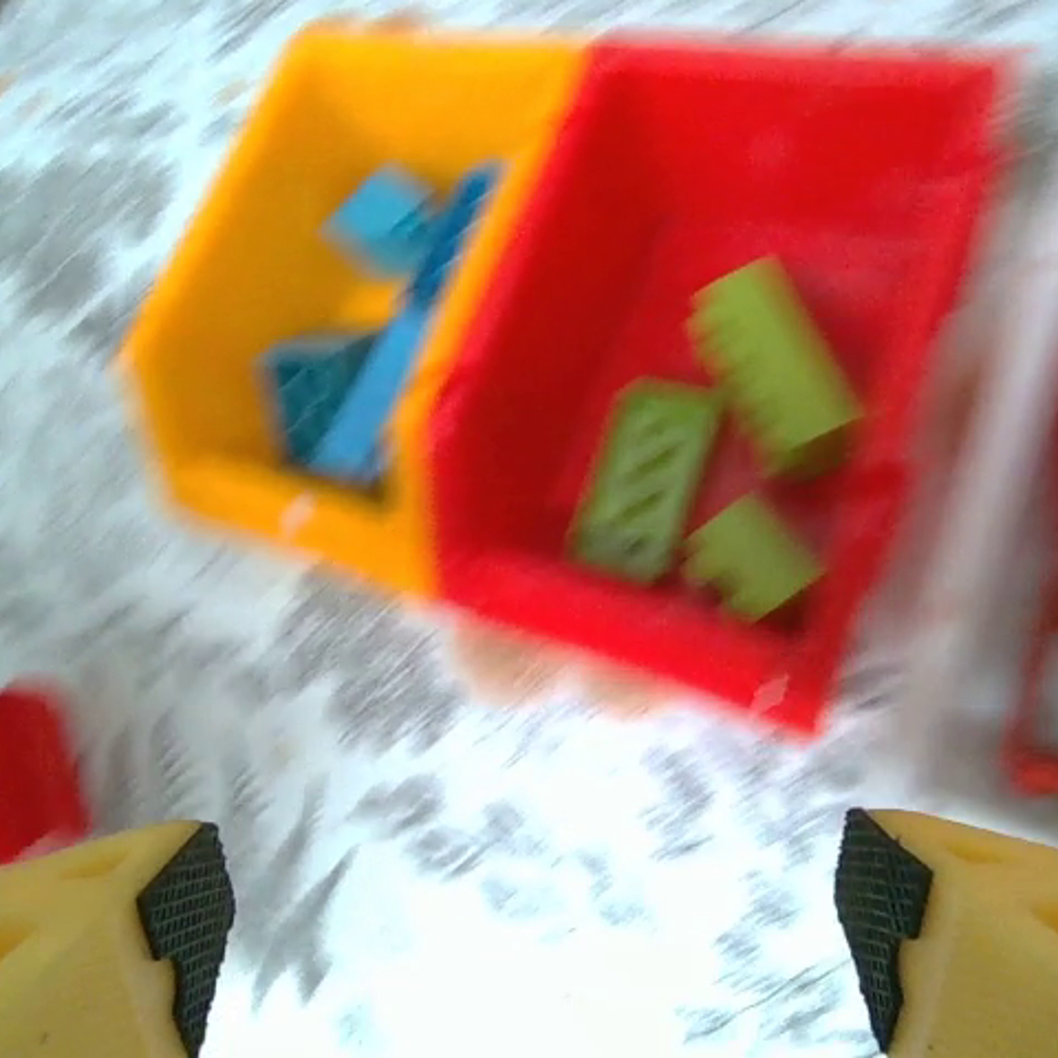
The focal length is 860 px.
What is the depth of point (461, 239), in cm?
32.2
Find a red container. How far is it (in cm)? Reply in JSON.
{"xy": [704, 159], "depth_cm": 28.3}
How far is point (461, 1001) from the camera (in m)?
0.26
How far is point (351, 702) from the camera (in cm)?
30.3
